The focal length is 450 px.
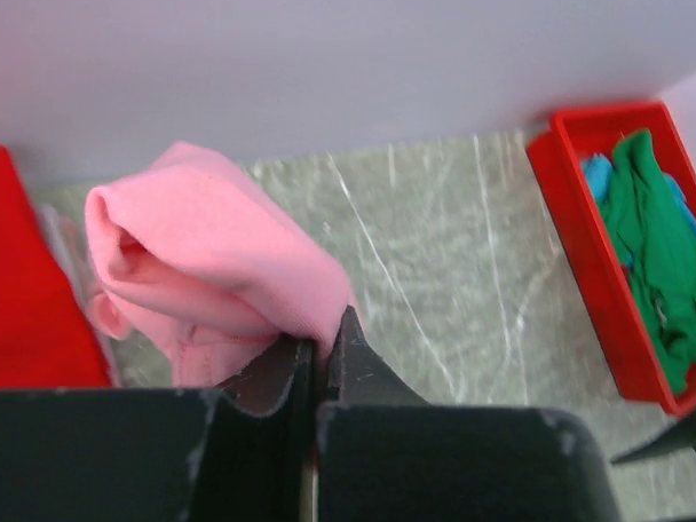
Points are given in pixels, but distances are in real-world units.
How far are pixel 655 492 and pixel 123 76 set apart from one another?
2.654 ft

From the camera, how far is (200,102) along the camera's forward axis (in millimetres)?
366

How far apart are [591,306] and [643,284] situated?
8.4 cm

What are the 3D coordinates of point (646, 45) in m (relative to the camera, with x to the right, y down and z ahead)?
(0.360, -0.261, 0.534)

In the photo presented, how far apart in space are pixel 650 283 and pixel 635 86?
299mm

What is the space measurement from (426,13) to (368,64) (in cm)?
6.5

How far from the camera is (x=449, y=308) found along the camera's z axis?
555 millimetres

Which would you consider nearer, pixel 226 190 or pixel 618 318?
pixel 226 190

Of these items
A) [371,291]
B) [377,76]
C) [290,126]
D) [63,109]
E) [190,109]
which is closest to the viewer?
[63,109]

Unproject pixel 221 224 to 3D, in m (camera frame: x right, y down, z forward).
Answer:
(-0.032, -0.009, 0.113)

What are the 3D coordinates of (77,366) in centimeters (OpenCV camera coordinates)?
(-16.4, 6.4, 26.9)

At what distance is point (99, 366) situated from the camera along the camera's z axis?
0.278 m

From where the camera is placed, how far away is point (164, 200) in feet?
0.368

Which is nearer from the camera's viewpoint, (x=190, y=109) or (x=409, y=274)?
(x=190, y=109)

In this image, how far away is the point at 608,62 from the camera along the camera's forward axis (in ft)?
1.809

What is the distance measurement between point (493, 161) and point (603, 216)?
18.2cm

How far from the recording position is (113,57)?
28.8 centimetres

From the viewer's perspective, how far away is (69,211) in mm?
408

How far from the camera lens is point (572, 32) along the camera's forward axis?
0.449 meters

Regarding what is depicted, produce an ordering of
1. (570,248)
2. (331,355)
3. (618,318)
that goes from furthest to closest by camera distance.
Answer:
(570,248), (618,318), (331,355)

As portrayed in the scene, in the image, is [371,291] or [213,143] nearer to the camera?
[213,143]

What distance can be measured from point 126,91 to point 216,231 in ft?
0.896

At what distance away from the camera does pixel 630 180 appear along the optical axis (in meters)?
0.678
